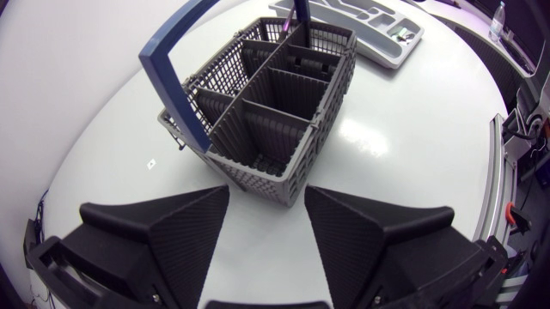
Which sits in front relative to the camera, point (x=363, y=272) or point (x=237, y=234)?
point (x=363, y=272)
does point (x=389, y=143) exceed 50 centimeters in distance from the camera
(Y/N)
N
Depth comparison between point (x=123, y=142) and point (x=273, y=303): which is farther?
point (x=123, y=142)
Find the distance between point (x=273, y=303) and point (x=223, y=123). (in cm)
approximately 21.5 centimeters
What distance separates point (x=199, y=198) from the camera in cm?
approximately 7.3 centimeters
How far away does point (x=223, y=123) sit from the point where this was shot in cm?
approximately 19.1 centimeters
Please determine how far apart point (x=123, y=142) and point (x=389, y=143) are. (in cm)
approximately 50.6 centimeters
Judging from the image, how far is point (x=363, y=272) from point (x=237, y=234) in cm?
approximately 20.3 centimeters
